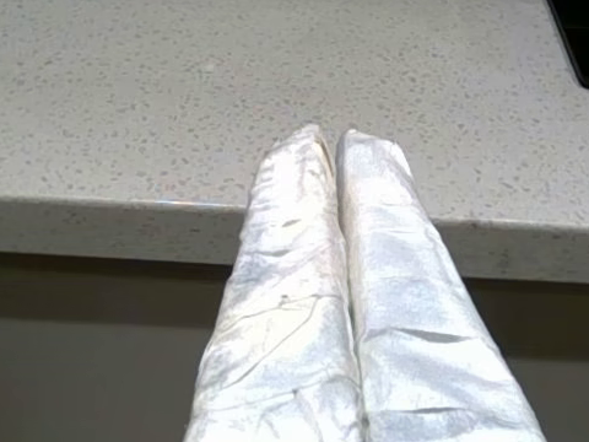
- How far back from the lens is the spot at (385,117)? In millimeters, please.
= 404
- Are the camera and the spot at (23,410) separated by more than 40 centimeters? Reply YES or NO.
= YES
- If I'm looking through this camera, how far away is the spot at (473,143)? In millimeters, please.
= 394
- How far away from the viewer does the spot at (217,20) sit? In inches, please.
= 18.0
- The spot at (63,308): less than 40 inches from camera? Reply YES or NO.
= YES
